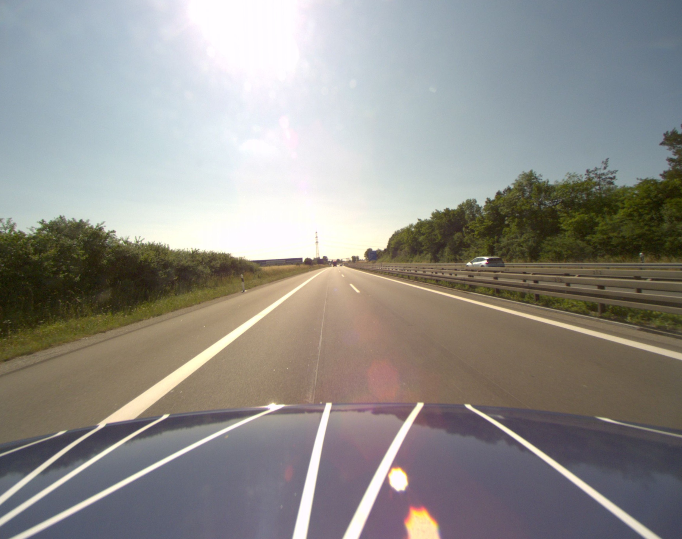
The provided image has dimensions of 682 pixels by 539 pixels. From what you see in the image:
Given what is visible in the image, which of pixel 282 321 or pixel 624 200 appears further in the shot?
pixel 624 200

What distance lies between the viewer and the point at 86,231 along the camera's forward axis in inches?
398

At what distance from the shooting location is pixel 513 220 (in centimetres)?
3634

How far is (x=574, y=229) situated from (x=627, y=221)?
408 centimetres

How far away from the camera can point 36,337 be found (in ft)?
22.5

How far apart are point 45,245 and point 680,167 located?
41.5 metres

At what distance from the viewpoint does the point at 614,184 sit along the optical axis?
31.6m

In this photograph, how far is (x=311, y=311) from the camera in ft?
31.4

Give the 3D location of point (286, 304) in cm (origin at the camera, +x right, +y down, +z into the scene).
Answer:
(-228, 147, 1110)

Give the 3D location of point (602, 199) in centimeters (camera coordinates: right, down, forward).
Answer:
(2595, -696, 2819)

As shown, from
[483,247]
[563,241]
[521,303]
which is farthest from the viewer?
[483,247]

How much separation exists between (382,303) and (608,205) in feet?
99.8

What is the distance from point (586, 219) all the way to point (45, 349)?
3791 cm

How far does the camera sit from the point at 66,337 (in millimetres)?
7229

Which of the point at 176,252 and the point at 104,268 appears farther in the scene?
the point at 176,252

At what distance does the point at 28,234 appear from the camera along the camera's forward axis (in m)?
9.11

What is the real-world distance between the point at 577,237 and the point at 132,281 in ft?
122

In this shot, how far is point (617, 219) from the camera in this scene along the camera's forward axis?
24.7m

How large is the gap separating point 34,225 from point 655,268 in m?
30.8

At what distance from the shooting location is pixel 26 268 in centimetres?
810

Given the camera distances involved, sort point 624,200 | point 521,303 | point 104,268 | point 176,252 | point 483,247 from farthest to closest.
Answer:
point 483,247 > point 624,200 > point 176,252 > point 104,268 > point 521,303

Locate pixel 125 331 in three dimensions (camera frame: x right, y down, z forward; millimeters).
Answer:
(-6475, 1838, 7808)

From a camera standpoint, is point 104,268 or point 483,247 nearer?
point 104,268
